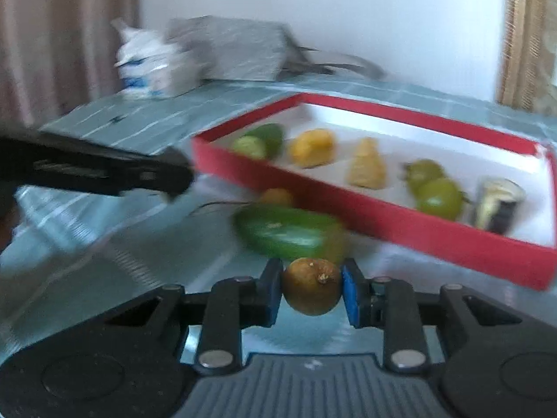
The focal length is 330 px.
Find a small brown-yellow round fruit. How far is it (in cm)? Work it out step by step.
Position in the image: (311, 282)
Edge pixels: (311, 258), (311, 315)
Span in pixels = 315 - 258 = 57 px
Real span: about 2.2 cm
Distance = focal length * real span / span in pixels = 330 * 2.2 / 57 = 12.7 cm
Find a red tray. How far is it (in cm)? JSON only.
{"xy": [528, 264], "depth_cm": 16.7}
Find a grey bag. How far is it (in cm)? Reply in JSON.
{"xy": [232, 49], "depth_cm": 59.8}
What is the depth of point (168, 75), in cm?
52.5
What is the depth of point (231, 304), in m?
0.078
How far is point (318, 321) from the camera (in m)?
0.166
